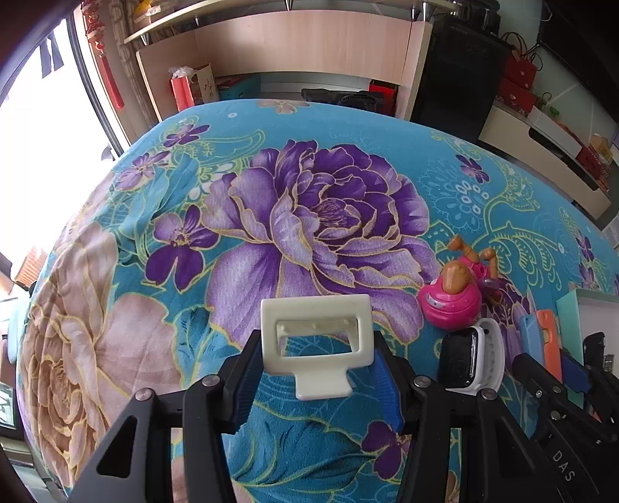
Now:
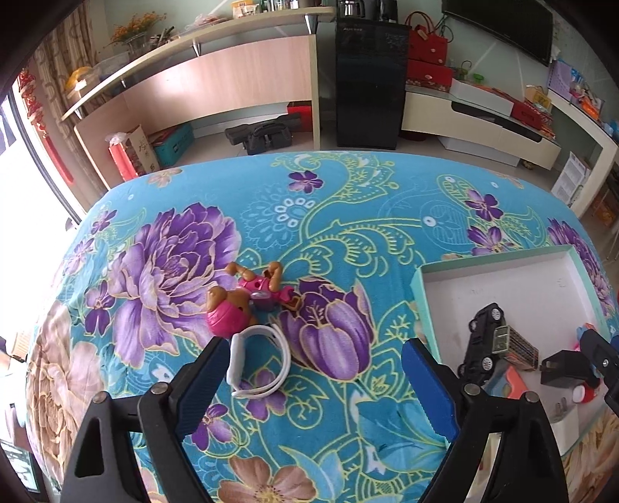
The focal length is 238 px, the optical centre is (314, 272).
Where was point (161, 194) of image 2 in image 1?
[286, 121]
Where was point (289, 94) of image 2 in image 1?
[375, 72]
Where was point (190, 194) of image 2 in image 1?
[337, 133]
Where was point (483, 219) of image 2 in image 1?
[585, 258]
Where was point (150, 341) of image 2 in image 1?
hidden
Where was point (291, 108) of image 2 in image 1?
[373, 86]
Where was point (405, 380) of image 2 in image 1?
hidden
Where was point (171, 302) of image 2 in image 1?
[340, 262]
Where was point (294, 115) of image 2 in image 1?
[376, 93]
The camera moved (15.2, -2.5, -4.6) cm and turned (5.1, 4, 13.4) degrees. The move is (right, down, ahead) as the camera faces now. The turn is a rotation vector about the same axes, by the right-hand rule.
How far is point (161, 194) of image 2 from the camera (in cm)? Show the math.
Match in image 1: (286, 121)
Lens distortion: too large to triangulate
Estimated depth ≈ 30.8 cm
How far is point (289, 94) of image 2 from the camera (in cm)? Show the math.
Match in image 1: (375, 72)
Lens distortion: too large to triangulate
Estimated depth ≈ 101.8 cm
